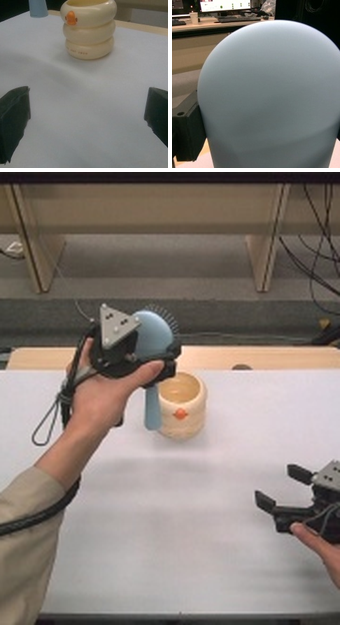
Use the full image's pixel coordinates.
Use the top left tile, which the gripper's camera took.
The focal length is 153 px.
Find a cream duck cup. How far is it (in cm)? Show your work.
Location: (88, 28)
Endpoints: (63, 30), (114, 30)
Size in the image = 114 - 63 = 51 px
Actual size: about 9.7 cm
Depth = focal length * actual size / size in the image = 153 * 9.7 / 51 = 29.1 cm
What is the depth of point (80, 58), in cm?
30.7
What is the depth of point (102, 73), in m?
0.273
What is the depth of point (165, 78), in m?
0.248
